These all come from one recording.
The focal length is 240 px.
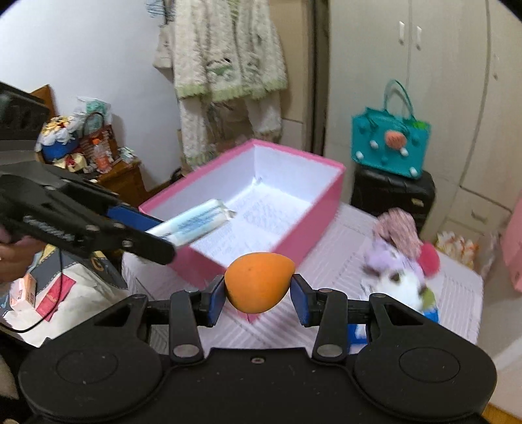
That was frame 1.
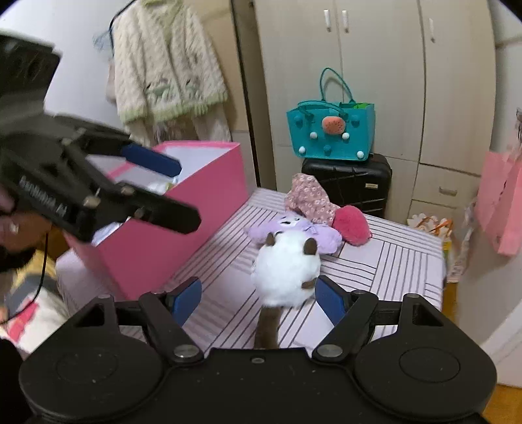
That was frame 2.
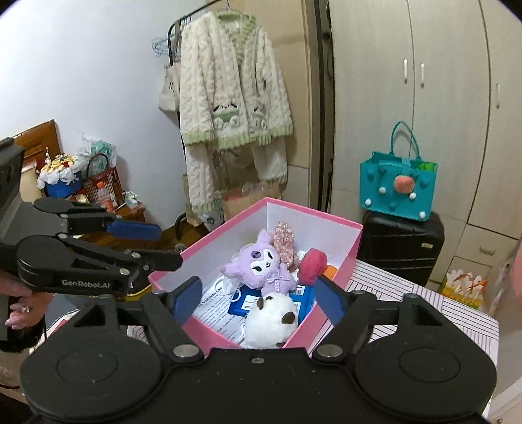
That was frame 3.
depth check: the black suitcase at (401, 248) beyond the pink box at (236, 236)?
yes
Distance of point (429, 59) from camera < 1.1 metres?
yes
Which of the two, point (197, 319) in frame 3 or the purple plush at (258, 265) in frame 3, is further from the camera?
the purple plush at (258, 265) in frame 3
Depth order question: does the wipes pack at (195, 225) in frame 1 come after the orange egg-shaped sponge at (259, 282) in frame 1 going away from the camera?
yes
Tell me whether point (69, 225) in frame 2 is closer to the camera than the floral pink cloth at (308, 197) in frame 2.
yes
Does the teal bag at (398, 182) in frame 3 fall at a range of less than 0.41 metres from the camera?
no
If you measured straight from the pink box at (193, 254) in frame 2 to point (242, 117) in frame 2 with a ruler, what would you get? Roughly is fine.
1.08 metres
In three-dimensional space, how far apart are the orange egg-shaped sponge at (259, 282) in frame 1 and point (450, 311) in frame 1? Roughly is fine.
0.35 metres
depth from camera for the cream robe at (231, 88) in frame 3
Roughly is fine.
0.87 metres
